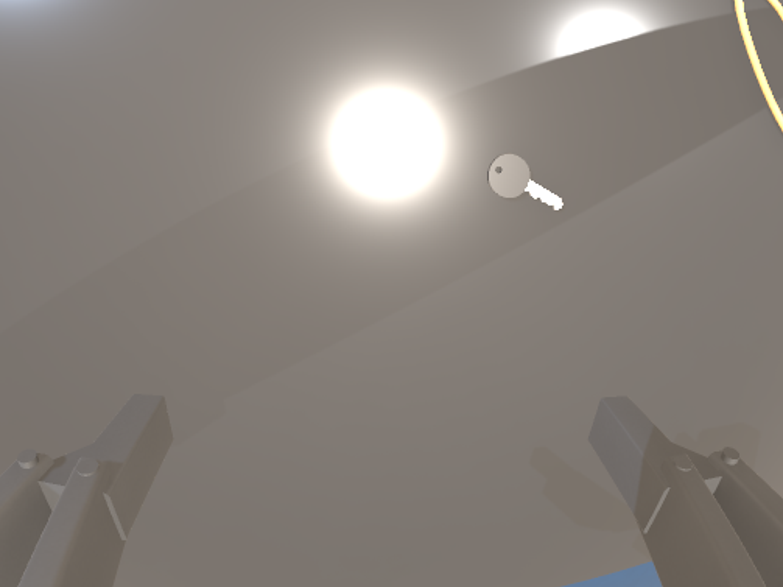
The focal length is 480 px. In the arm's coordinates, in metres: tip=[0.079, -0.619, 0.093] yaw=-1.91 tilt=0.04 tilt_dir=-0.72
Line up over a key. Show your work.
Key: at (517, 179)
Going straight down, the gripper lands at: (362, 252)
Offset right in the image: about 0.085 m
Offset up in the image: about 0.045 m
Image right, in the arm's axes = (cos(yaw), sin(yaw)) = (cos(-1.91), sin(-1.91)) = (-0.333, -0.943)
Image up, in the arm's axes = (-sin(yaw), cos(yaw)) = (0.943, -0.333)
Move = offset right * image right + offset up * image up = 0.085 * (-0.333, -0.943) + 0.045 * (0.943, -0.333) = (0.014, -0.095) m
Goal = tip + move = (0.079, -0.619) + (0.014, -0.095) = (0.093, -0.714) m
Length of the move = sqrt(0.014^2 + (-0.095)^2) = 0.096 m
Lined up before the move (within 0.02 m)? 0.096 >= 0.02, so no
